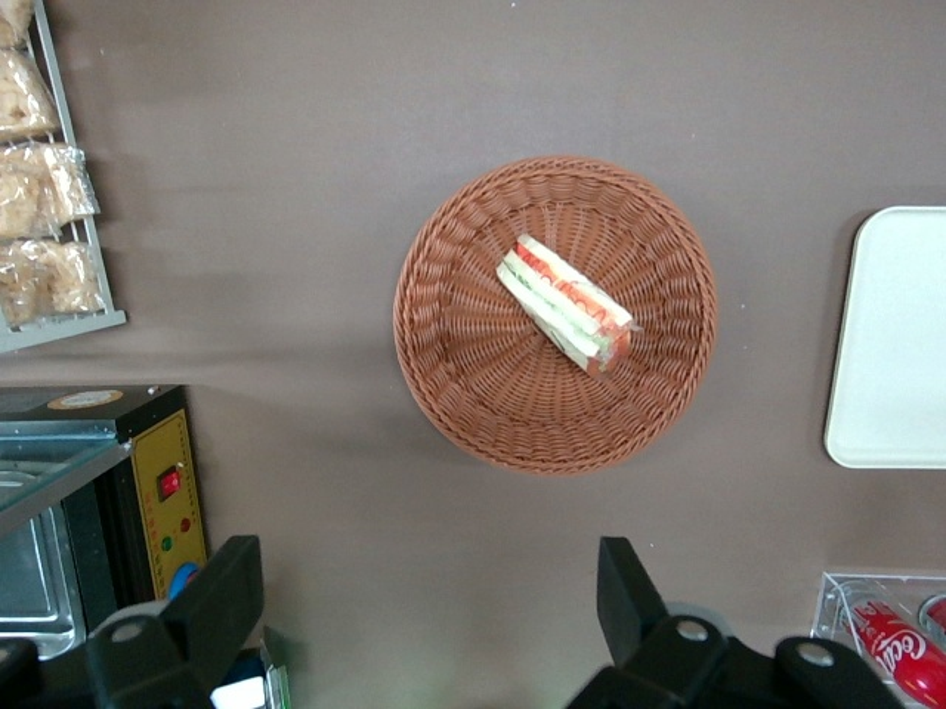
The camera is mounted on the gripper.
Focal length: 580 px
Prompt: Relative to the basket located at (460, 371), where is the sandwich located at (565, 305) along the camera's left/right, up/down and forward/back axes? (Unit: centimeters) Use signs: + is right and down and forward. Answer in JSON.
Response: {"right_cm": 9.0, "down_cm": -5.7, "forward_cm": -10.2}

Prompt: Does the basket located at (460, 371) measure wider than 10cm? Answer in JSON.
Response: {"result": true}

